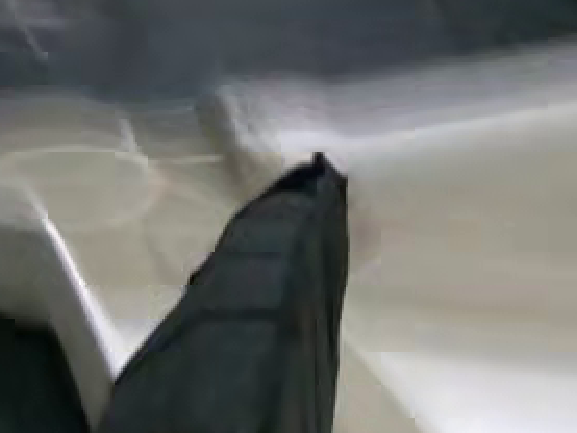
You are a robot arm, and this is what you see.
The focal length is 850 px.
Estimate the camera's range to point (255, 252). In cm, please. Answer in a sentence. Point (255, 252) sits about 7.9 centimeters away.
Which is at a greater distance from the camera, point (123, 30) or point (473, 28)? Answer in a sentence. The more distant is point (473, 28).
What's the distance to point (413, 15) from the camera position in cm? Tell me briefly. 46.7 centimeters, roughly.
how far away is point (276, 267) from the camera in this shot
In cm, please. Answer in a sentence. It's roughly 7.6 centimeters from the lens.
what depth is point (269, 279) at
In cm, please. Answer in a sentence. The camera is 7.5 centimeters from point (269, 279).
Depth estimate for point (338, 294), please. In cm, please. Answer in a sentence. It's 9.5 centimeters away.
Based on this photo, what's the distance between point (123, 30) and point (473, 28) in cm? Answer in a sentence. It's about 19.2 centimeters.
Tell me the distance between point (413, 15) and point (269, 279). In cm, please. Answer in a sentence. It comes to 41.5 centimeters.
